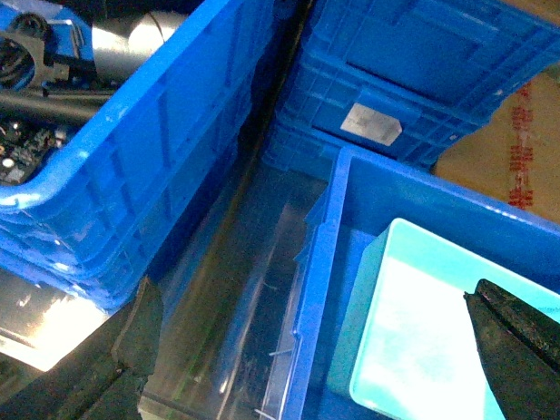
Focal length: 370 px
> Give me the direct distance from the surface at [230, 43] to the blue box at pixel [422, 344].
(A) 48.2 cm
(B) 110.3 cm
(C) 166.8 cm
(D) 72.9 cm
(A)
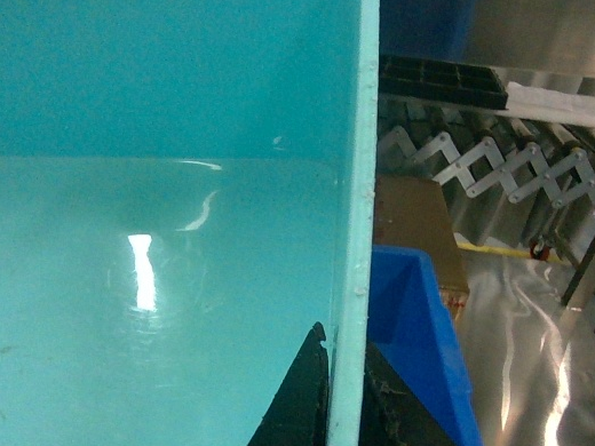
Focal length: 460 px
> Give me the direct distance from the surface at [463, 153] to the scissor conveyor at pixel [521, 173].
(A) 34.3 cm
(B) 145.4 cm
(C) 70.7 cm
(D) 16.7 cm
(D)
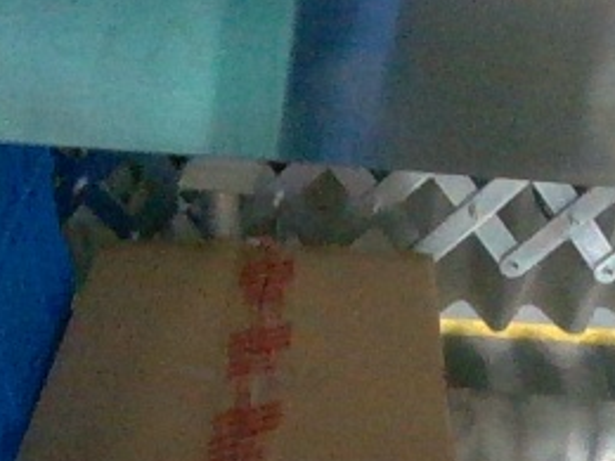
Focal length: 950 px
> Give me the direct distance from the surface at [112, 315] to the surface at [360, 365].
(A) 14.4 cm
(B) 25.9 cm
(B)
